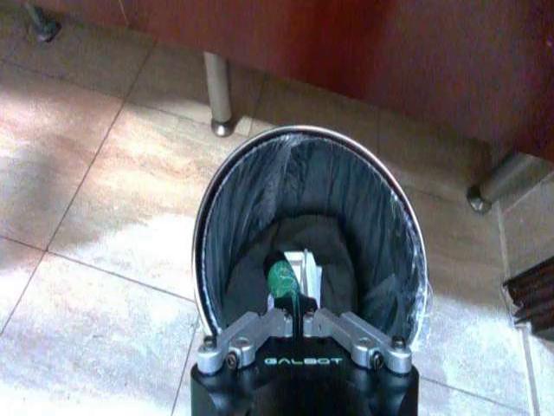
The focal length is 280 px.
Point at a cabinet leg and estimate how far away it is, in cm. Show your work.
Position in the image: (226, 120)
Endpoints: (209, 95), (229, 92)
Apparent span = sqrt((229 - 209)^2 + (95 - 92)^2) = 20 px
Physical span: about 4.2 cm
Depth = focal length * physical span / apparent span = 280 * 4.2 / 20 = 58.8 cm
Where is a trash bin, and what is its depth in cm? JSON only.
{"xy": [291, 172], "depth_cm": 36.5}
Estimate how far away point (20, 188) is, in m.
0.56
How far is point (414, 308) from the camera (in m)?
0.27
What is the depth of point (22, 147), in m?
0.59
